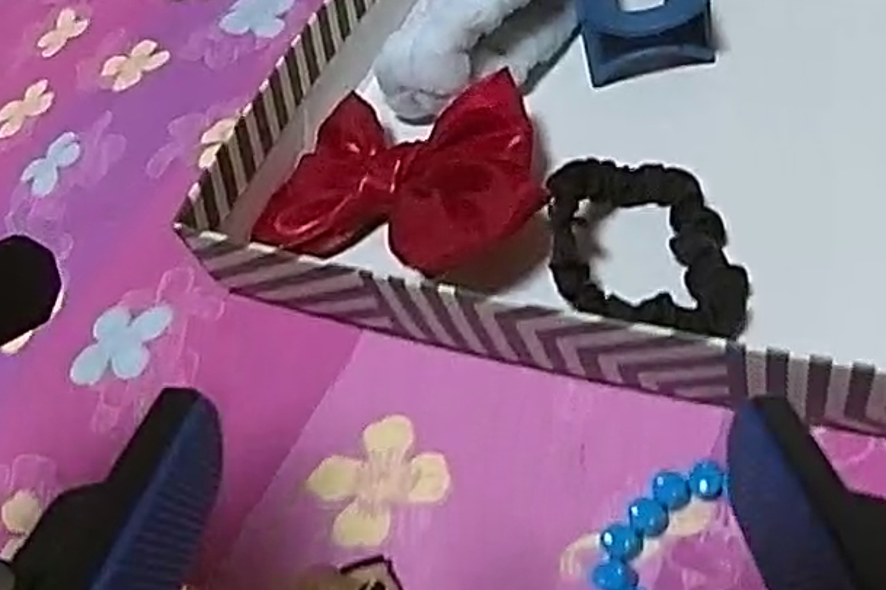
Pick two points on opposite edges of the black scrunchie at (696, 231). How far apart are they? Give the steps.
Actual span ≈ 5.2 cm
Edges: (550, 228), (725, 257)
Apparent span = √((725 − 550)² + (257 − 228)²) = 177 px
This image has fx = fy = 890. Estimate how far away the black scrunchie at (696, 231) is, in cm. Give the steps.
Depth = focal length × actual span ÷ apparent span = 890 × 5.2 ÷ 177 = 26.1 cm
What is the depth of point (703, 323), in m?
0.231
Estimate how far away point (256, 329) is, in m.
0.293
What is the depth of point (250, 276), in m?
0.284
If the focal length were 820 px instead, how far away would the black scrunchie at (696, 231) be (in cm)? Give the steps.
Depth = focal length × actual span ÷ apparent span = 820 × 5.2 ÷ 177 = 24.1 cm
